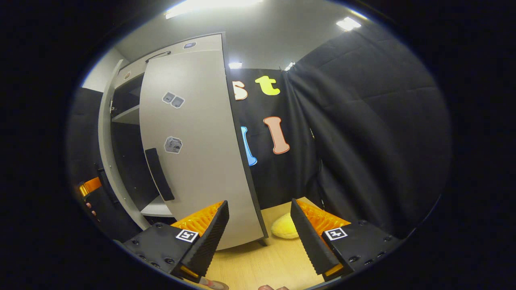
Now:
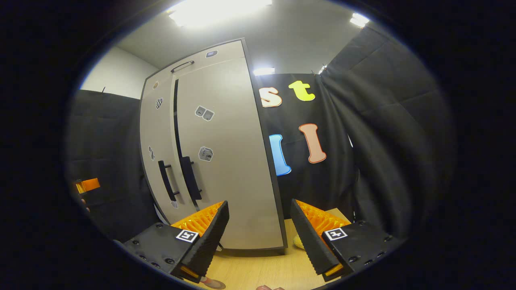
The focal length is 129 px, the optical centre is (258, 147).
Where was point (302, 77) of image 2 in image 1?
[269, 73]
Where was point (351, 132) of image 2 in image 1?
[313, 125]
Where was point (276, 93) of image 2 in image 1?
[242, 86]
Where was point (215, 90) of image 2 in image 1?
[188, 80]
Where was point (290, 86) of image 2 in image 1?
[256, 80]
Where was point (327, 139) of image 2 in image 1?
[290, 131]
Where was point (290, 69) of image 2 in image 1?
[258, 65]
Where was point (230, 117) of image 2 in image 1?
[202, 108]
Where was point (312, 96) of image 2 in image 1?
[277, 90]
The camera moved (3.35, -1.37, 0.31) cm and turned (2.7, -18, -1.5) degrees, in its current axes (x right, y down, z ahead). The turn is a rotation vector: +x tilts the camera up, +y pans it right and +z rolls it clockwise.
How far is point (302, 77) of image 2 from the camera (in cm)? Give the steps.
Same point in image 1: (269, 73)
Lens distortion: too large to triangulate
Depth by eye ≈ 100.8 cm
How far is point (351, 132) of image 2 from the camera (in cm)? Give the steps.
Same point in image 1: (313, 125)
Lens distortion: too large to triangulate
Depth by eye ≈ 75.9 cm
